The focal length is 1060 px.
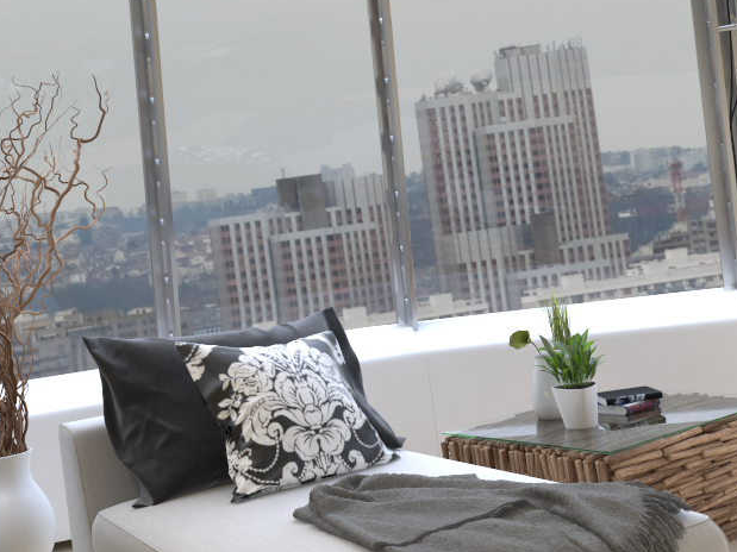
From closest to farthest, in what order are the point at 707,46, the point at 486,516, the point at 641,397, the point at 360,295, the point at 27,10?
the point at 486,516 < the point at 641,397 < the point at 27,10 < the point at 707,46 < the point at 360,295

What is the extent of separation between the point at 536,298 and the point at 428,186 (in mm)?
830

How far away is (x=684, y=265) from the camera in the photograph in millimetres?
5447

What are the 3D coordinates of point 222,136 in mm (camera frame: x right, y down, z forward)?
(-727, -695, 5193)

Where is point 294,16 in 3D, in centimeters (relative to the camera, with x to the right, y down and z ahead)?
(-36, -129, 515)

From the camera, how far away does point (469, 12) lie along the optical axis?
17.1 feet

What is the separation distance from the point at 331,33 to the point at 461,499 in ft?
10.2

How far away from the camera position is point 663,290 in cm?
551

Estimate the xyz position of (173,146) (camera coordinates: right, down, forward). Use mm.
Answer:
(-957, -633, 5123)

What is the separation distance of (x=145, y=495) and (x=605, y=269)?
2888 millimetres

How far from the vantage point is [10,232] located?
16.3 feet

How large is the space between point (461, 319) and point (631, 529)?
317cm

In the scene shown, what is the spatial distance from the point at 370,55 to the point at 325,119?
40 cm

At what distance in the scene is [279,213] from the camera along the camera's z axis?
5.41 meters

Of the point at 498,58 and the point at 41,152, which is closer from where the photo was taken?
the point at 41,152

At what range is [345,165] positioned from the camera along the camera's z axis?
17.9 feet

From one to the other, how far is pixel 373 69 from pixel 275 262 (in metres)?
1.12

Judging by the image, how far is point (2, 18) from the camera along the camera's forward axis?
469cm

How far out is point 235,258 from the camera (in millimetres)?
5394

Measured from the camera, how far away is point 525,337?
4.10 metres

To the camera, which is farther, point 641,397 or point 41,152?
point 41,152

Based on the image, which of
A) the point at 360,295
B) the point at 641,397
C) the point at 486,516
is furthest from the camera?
the point at 360,295

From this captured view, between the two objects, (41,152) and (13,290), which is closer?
(13,290)
